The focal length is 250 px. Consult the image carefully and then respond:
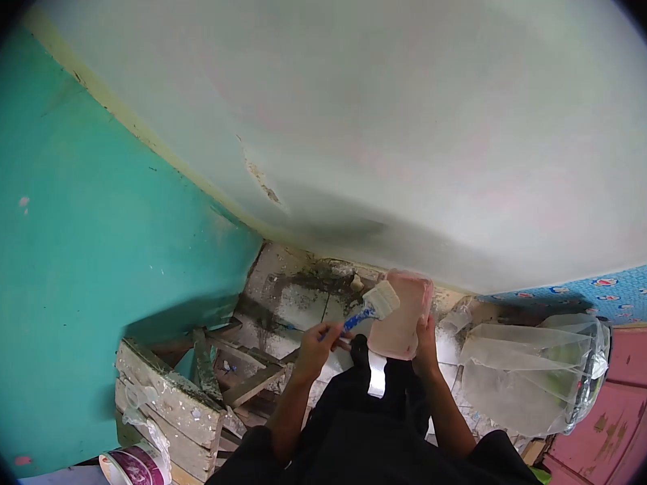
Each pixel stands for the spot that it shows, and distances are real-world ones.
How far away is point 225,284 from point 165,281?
40.8cm

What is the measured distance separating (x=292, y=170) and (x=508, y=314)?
4.719 ft

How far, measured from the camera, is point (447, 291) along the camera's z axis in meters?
1.345

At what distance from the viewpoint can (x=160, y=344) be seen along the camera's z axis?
79.9 centimetres

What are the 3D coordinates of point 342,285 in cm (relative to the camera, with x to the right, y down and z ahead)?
(11.2, 25.1, 144.1)

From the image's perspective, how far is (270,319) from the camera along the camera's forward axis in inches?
57.75

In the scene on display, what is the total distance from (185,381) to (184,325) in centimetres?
51.4

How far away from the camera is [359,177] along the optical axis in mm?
444

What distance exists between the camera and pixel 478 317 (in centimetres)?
127.2

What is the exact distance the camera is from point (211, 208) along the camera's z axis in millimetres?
959

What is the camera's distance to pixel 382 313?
1.545 feet

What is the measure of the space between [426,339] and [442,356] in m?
1.065

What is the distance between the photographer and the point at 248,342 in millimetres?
1436

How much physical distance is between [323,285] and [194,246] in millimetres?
788

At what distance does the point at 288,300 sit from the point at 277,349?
320 mm

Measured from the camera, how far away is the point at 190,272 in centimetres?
94.2

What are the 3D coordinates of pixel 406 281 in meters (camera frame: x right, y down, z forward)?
(0.195, 0.089, 0.554)

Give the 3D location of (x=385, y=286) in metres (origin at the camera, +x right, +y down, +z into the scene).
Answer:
(0.125, 0.088, 0.483)
